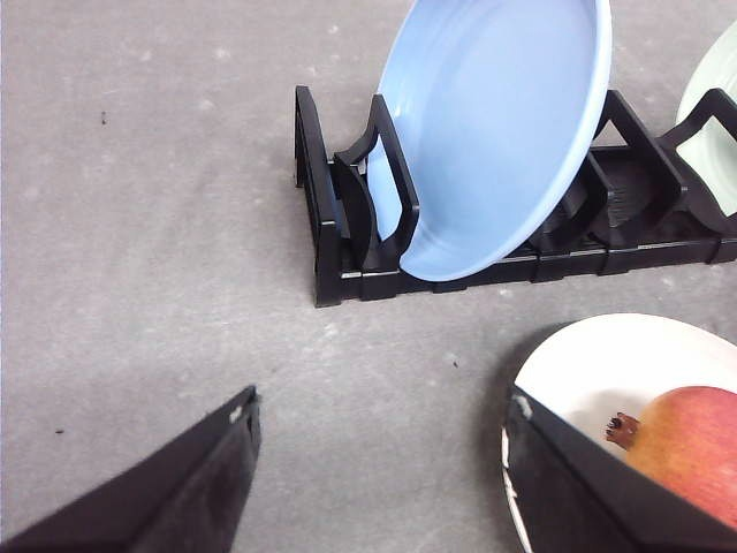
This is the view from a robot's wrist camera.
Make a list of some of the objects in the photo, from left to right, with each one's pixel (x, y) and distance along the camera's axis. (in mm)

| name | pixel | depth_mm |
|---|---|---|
| light blue plate | [495, 106] | 316 |
| black dish rack | [635, 204] | 394 |
| red pomegranate | [684, 440] | 242 |

